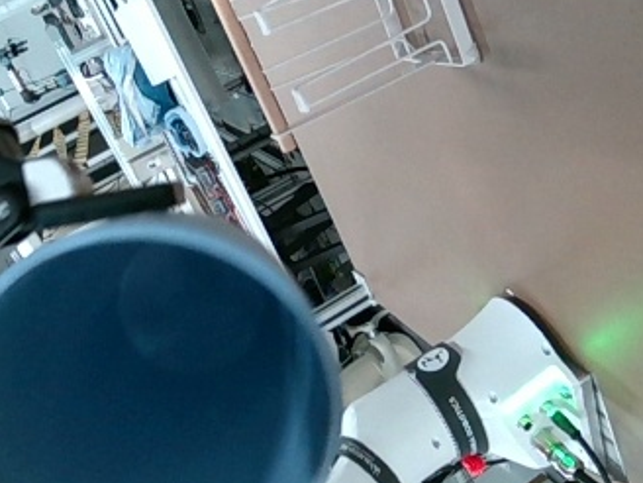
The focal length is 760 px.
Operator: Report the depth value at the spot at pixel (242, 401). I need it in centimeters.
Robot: 21.8 cm
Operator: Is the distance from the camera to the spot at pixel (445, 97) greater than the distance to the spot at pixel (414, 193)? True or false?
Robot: false
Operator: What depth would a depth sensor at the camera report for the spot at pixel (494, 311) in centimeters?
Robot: 91.4 cm
